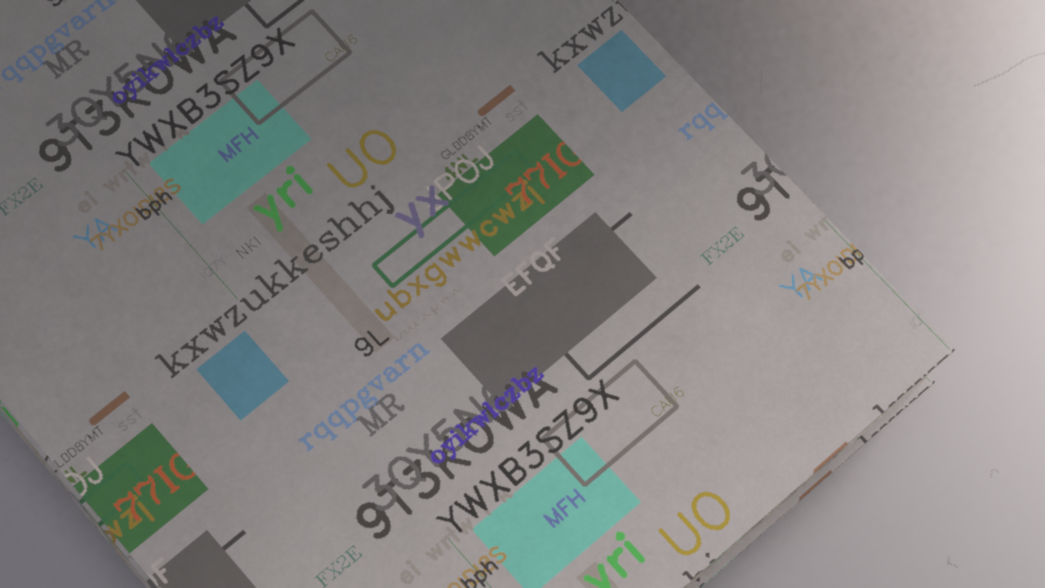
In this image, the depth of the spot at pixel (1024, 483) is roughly twenty-two inches.
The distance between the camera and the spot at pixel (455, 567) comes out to twenty-one inches.
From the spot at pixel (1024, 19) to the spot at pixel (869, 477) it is five inches.
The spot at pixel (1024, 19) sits twenty-four inches from the camera.
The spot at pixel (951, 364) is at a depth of twenty-three inches.
